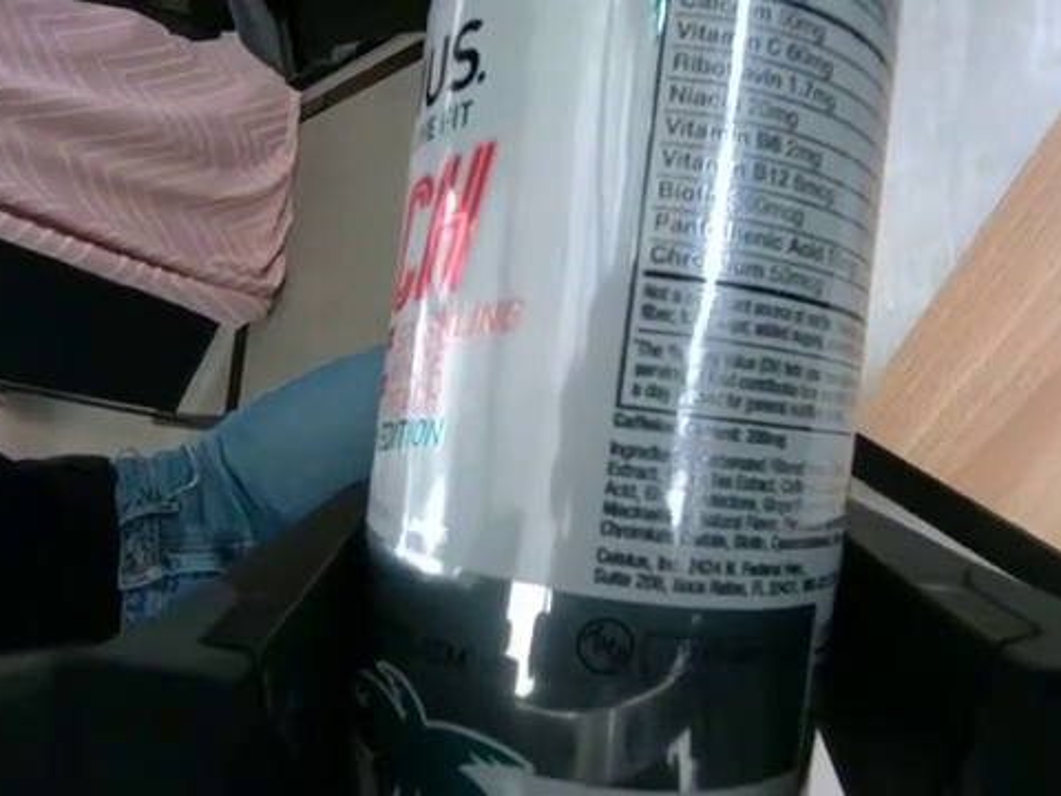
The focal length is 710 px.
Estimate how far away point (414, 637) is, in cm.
7.3
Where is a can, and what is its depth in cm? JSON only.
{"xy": [631, 295], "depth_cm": 6.9}
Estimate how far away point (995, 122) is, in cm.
34.9
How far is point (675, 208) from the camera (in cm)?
7.0
